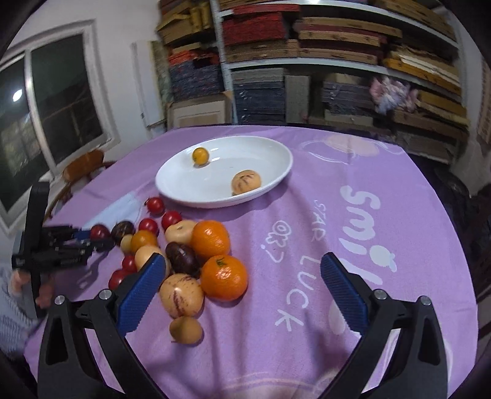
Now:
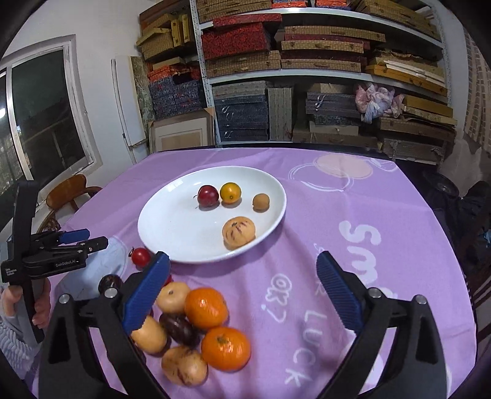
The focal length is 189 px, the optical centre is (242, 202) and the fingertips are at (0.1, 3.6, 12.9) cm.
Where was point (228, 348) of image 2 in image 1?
[227, 272]
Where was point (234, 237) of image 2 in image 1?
[241, 188]
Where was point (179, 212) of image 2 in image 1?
[194, 169]
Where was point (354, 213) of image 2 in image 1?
[356, 181]
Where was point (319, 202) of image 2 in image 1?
[324, 169]
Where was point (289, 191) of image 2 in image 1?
[297, 158]
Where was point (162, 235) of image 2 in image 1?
[177, 185]
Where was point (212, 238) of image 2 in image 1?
[221, 188]
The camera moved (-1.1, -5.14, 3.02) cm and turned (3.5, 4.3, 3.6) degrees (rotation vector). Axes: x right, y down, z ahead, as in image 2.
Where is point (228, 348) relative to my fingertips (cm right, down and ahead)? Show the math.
In image 1: (227, 272)
Lens distortion: too large to triangulate
Depth ≈ 12.6 cm
Right of the camera ≈ -1.2 cm
Down from the camera ≈ 12.6 cm
From the fingertips = (right, down, depth) − fingertips = (-1.2, 12.6, 12.6) − (0.1, 3.6, 12.9) = (-1.3, 9.0, -0.3) cm
Between the fingers? no
